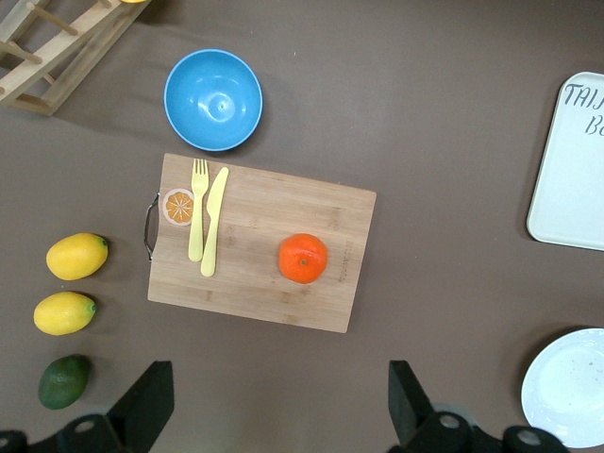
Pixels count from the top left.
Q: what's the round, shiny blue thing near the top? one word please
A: bowl
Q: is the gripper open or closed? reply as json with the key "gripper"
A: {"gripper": "open"}
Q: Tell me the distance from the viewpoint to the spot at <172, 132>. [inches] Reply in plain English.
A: Looks like 22.0 inches.
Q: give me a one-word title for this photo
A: tabletop
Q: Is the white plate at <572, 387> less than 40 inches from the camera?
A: yes
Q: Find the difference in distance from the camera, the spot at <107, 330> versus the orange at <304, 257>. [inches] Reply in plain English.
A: The spot at <107, 330> is 3.2 inches farther back.
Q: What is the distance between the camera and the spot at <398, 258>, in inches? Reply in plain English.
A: 23.7 inches from the camera.
